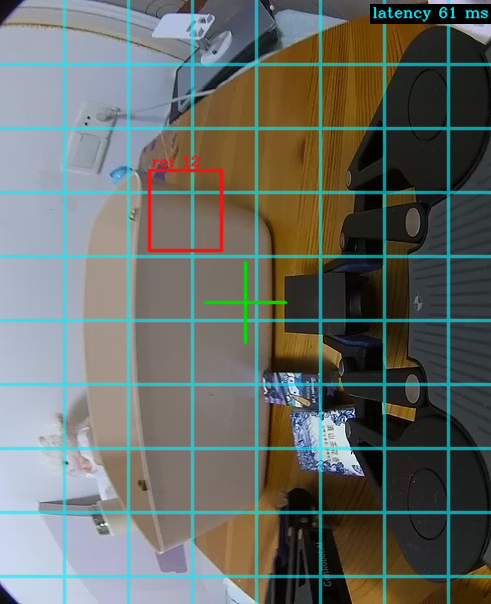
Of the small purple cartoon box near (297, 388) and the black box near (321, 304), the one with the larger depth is the small purple cartoon box.
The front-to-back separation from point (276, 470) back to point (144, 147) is 0.293 m.
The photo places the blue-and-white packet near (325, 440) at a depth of 0.160 m.
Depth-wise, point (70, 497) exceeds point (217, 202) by 0.271 m.
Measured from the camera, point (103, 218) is 0.246 m away.
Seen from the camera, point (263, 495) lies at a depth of 0.229 m.
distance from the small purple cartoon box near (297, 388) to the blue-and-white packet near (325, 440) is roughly 0.040 m
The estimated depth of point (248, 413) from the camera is 0.195 m.
